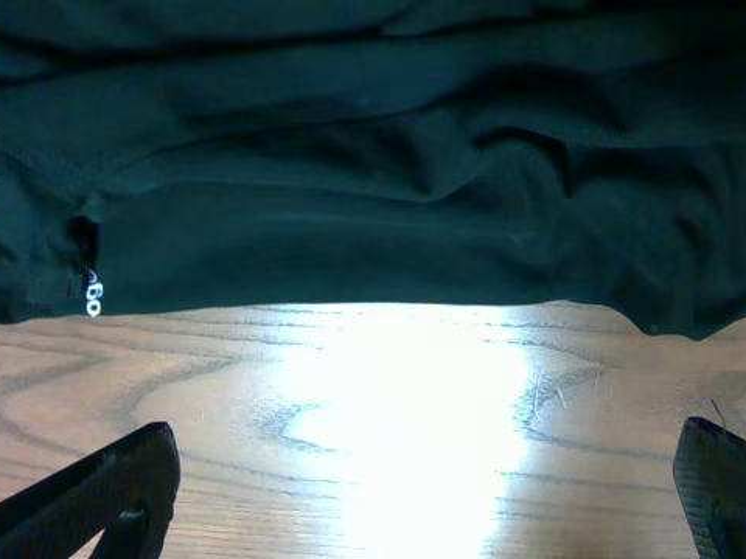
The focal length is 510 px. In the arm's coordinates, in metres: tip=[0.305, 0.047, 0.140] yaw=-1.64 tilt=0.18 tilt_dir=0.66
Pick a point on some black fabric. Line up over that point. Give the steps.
Black fabric: at (647, 156)
Spot straight below the gripper: (462, 262)
Offset right in the image ~ 0.069 m
Offset up in the image ~ 0.050 m
Image right, in the arm's axes = (cos(yaw), sin(yaw)) = (cos(-1.64), sin(-1.64)) = (-0.069, -0.998)
Image up, in the arm's axes = (-sin(yaw), cos(yaw)) = (0.998, -0.069)
Move = offset right * image right + offset up * image up = 0.069 * (-0.069, -0.998) + 0.050 * (0.998, -0.069) = (0.045, -0.072) m
New position = tip + move = (0.305, 0.047) + (0.045, -0.072) = (0.350, -0.025) m
Length of the move = sqrt(0.045**2 + (-0.072)**2) = 0.085 m
Lined up before the move (within 0.02 m)? 0.085 >= 0.02, so no
